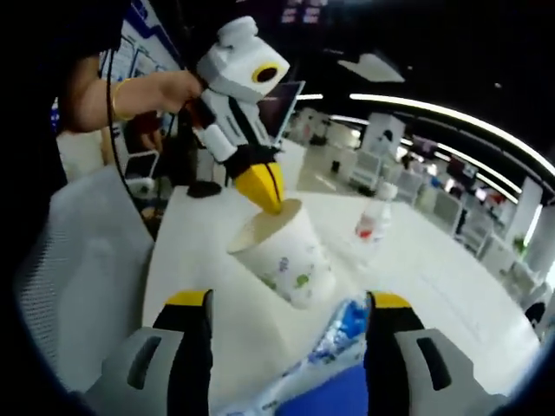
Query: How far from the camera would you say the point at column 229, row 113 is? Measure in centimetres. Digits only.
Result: 14.7
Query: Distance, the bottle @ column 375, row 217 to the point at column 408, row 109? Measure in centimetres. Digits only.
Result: 559.9
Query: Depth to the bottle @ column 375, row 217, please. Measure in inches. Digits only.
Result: 12.1
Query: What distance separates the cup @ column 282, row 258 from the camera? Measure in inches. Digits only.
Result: 4.9
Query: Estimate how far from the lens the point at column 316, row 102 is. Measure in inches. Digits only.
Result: 181.8
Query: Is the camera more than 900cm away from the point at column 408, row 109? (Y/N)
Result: N
